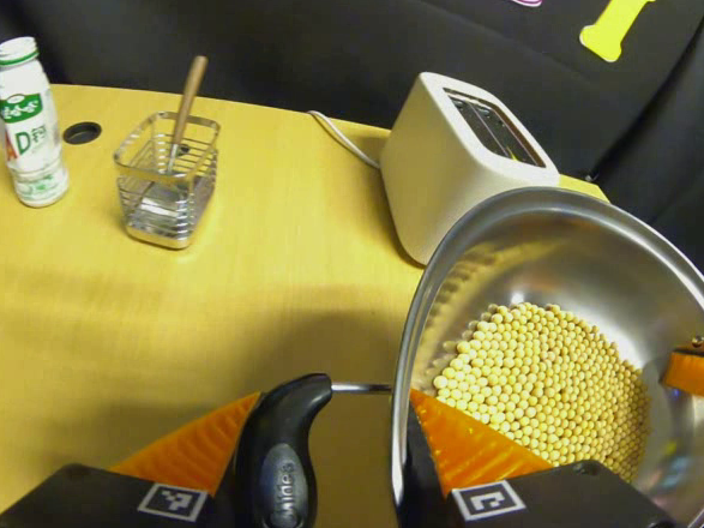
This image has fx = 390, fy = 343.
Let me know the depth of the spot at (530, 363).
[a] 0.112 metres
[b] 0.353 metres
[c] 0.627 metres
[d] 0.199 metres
d
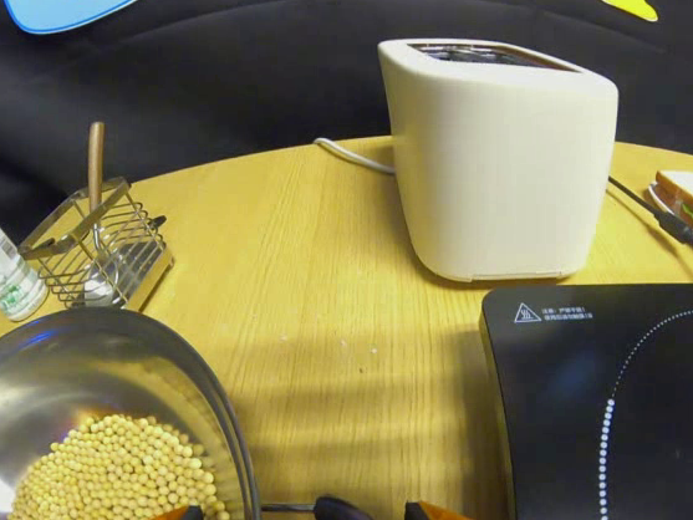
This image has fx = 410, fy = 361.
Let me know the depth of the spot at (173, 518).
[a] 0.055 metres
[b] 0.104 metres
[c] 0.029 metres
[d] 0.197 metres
b
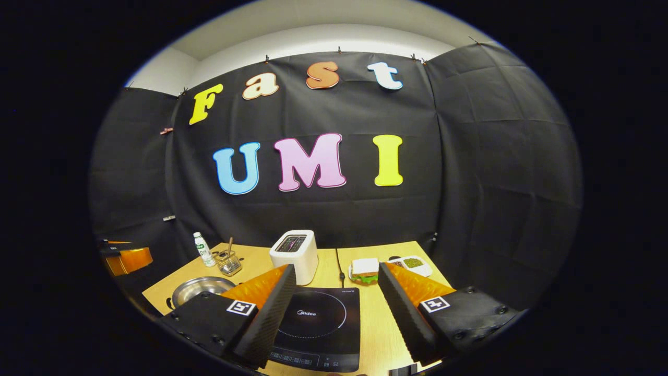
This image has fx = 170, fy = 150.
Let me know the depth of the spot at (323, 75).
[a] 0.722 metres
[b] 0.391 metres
a
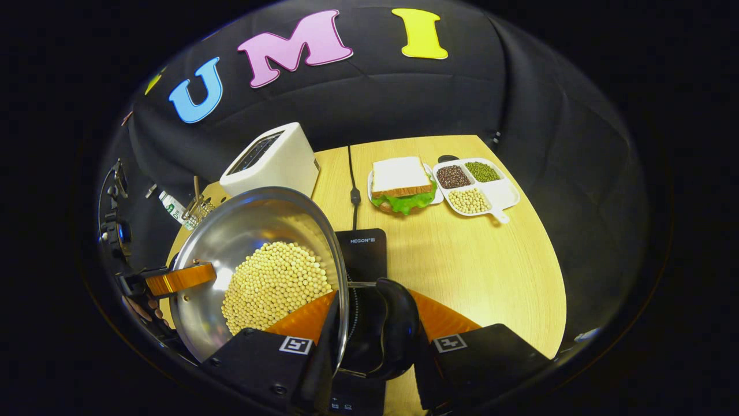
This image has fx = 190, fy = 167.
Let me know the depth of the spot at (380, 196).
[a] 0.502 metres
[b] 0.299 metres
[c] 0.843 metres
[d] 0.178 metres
b
